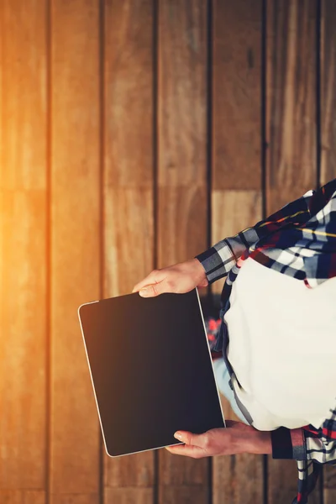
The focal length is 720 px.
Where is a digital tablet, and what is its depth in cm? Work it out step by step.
Location: (150, 370)
Endpoints: (133, 293), (164, 446)
Span in the image = √((164 − 133)² + (446 − 293)²) = 156 px
True span ≈ 23.5 cm
Depth = focal length × true span / span in the image = 720 × 23.5 / 156 = 108.5 cm
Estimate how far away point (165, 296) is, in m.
1.071
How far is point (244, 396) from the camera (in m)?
0.992
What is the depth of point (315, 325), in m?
0.868
